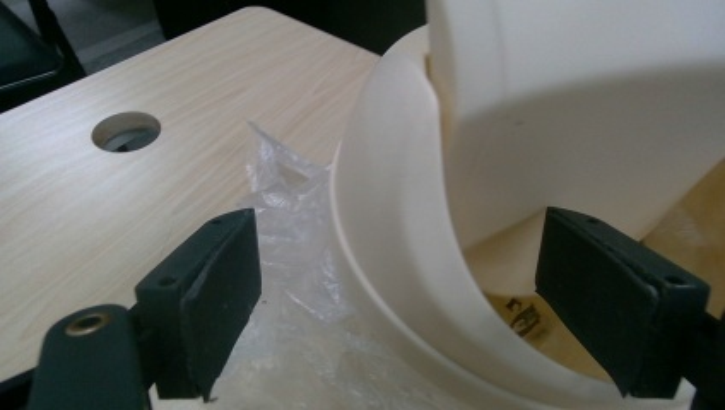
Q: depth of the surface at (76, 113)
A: approximately 304 mm
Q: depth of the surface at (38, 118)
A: approximately 295 mm
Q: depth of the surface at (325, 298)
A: approximately 222 mm
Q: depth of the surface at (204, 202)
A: approximately 268 mm
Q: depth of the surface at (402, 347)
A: approximately 83 mm
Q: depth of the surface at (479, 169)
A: approximately 91 mm
